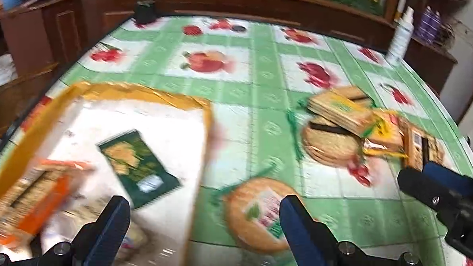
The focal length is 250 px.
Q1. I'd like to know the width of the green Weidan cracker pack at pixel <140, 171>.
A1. 4.4 cm

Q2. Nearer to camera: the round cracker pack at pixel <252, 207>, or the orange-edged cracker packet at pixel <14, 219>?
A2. the orange-edged cracker packet

